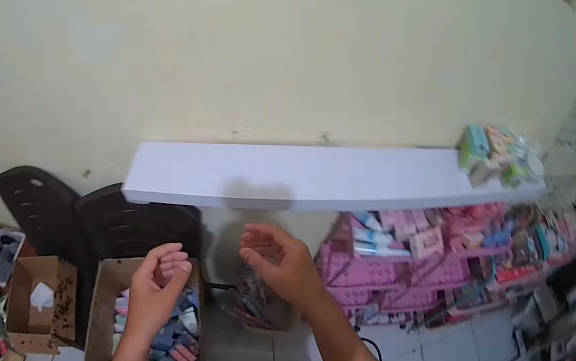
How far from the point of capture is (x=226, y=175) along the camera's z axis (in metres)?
0.664

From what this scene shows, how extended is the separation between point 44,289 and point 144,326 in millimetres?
905

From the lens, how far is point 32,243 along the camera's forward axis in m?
1.004

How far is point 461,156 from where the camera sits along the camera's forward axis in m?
0.730

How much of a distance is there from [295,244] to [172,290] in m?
0.179

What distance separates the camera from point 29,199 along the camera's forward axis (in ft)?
2.784

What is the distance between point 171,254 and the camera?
17.09 inches

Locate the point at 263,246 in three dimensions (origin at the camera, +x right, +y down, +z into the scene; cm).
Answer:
(-3.5, 10.3, 47.8)

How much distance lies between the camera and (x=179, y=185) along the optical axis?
62.6 centimetres

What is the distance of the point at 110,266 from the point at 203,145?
52.0 centimetres

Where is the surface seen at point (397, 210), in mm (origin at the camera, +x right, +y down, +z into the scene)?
(315, 92, 843)

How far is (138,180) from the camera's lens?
619 mm

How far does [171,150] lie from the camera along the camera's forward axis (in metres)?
0.666

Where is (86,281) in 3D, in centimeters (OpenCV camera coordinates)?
(-77.5, 44.6, 100.8)

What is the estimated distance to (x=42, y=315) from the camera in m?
0.785

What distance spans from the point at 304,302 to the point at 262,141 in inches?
16.18
